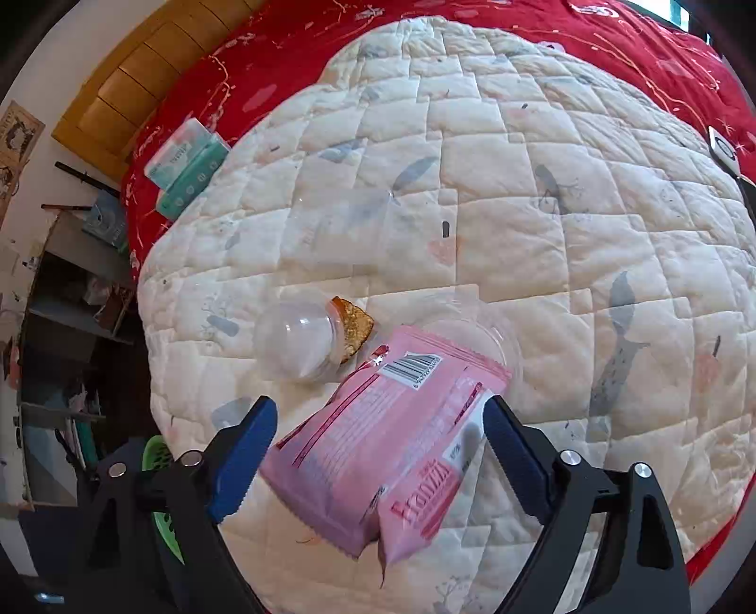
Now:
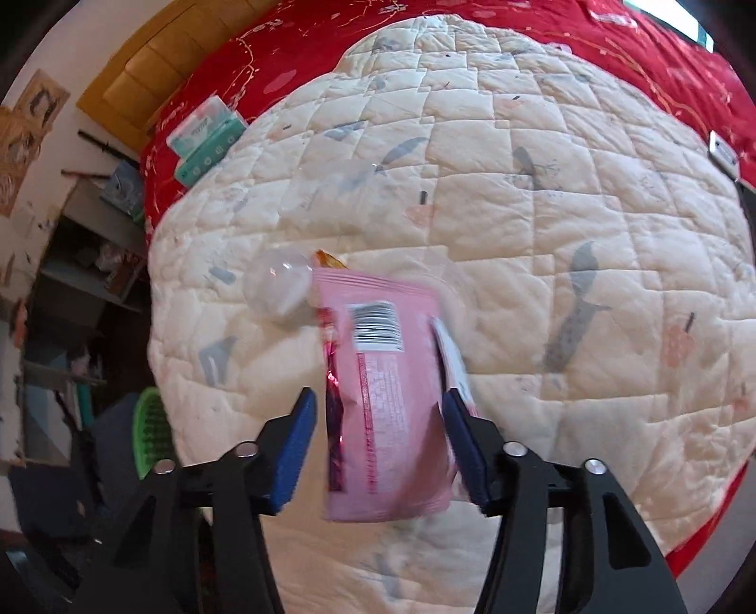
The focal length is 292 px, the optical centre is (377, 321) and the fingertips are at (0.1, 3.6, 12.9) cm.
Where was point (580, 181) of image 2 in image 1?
[604, 200]
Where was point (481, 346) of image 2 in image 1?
[528, 396]
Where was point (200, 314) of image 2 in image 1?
[204, 370]
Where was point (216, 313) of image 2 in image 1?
[222, 370]
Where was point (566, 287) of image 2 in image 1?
[607, 326]
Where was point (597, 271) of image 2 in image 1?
[635, 305]
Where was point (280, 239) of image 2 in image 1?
[284, 281]
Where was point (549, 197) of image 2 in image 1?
[578, 222]
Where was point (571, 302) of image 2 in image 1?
[614, 342]
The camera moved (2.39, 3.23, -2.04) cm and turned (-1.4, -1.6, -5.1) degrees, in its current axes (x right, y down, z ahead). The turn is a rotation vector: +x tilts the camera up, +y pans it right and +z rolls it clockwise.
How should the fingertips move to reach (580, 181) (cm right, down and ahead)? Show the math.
In image 1: (604, 200)
Lens distortion: too large to triangulate
Depth ≈ 17.2 cm
Right of the camera ≈ 16.4 cm
Down from the camera ≈ -11.3 cm
Offset = (right, down, depth) - fingertips = (16.4, -11.3, 17.2) - (0.1, 3.6, 12.9) = (16.3, -14.9, 4.3) cm
If I closed now, would that point be between the fingertips? no
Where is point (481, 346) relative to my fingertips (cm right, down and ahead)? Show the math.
In image 1: (528, 396)
Lens distortion: too large to triangulate
Depth ≈ 16.7 cm
Right of the camera ≈ 6.3 cm
Down from the camera ≈ 1.5 cm
Offset = (right, down, depth) - fingertips = (6.3, 1.5, 16.7) - (0.1, 3.6, 12.9) = (6.2, -2.1, 3.8) cm
If I closed now, would that point be between the fingertips? no
